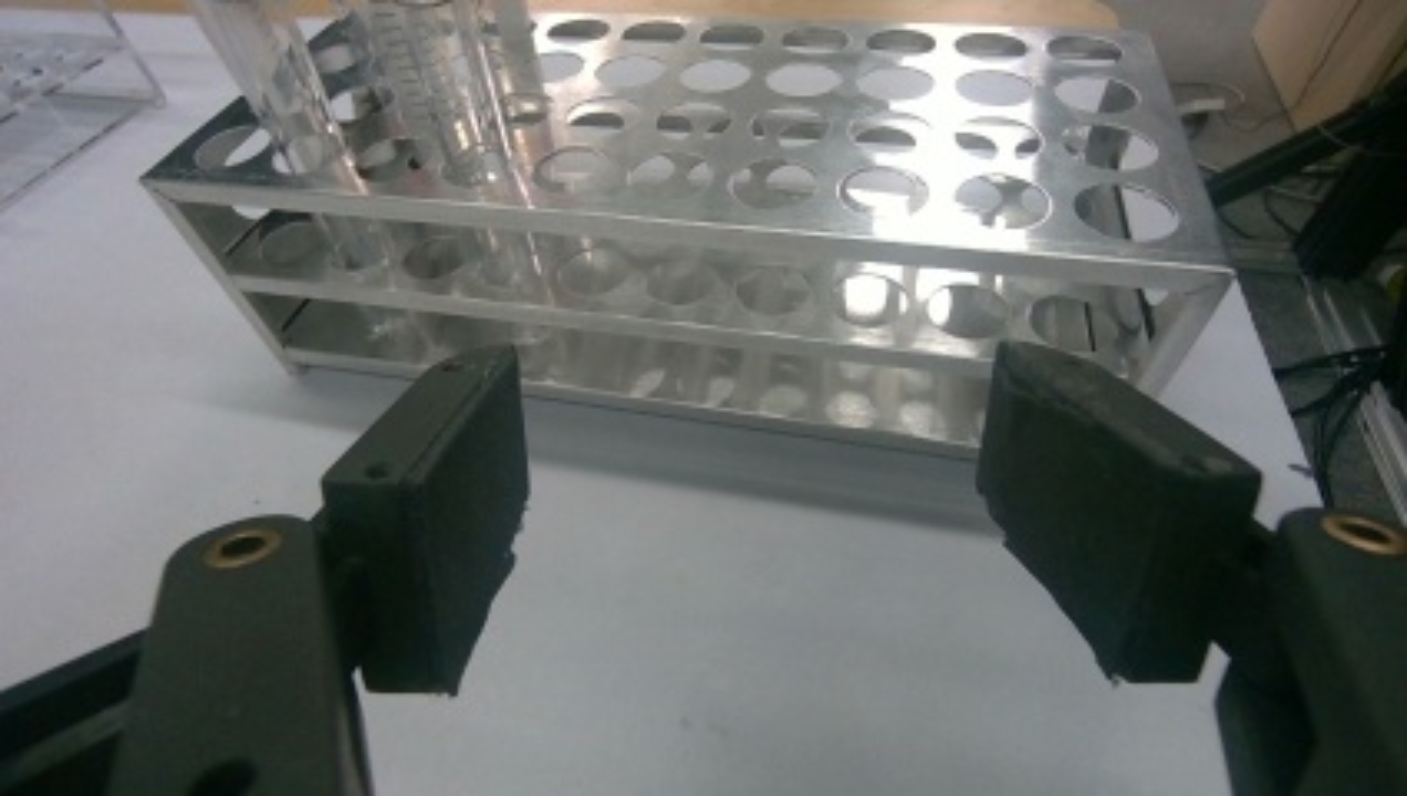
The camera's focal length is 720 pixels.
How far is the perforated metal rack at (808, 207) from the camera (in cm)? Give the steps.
Actual span ≈ 24.1 cm
Edges: (169, 213), (1217, 246)
Apparent span = √((1217 − 169)² + (246 − 213)²) = 1049 px
Distance = focal length × actual span / apparent span = 720 × 24.1 / 1049 = 16.5 cm
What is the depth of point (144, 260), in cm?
28.0
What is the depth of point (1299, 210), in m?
1.24
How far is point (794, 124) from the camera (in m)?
0.17
